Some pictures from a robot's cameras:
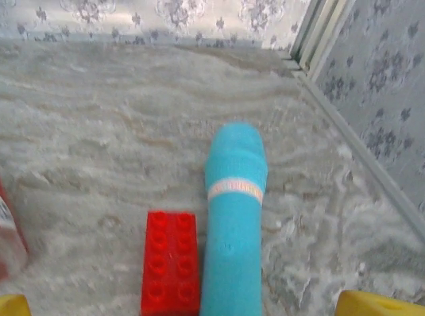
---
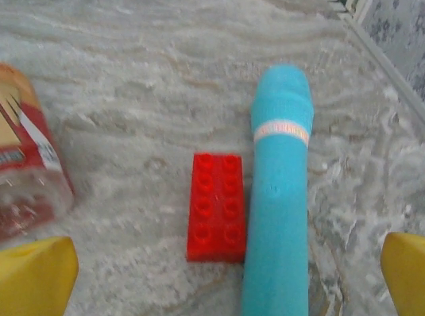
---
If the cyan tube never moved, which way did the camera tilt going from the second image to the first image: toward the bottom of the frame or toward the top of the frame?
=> toward the top of the frame
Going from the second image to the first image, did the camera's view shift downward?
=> no
